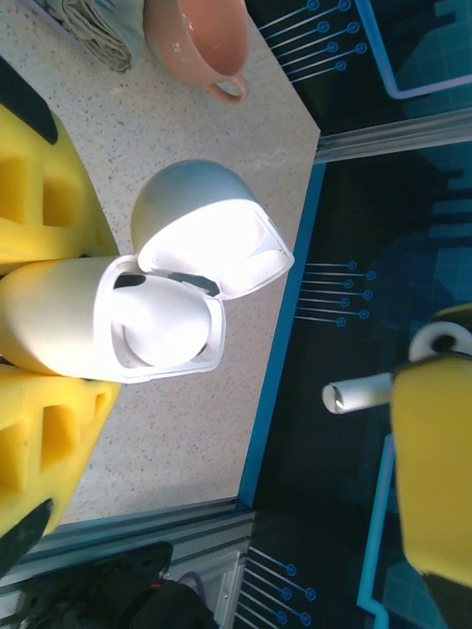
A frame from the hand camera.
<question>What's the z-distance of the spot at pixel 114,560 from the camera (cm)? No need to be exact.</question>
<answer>44</answer>
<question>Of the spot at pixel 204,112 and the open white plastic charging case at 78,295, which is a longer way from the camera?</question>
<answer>spot at pixel 204,112</answer>
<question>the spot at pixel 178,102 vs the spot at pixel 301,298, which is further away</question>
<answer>spot at pixel 301,298</answer>
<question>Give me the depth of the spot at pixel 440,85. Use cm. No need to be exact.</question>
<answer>60</answer>
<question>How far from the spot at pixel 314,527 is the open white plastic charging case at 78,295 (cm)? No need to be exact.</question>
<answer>68</answer>
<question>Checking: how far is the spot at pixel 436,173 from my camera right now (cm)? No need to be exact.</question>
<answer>67</answer>
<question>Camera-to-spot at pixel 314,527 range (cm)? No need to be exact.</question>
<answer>62</answer>
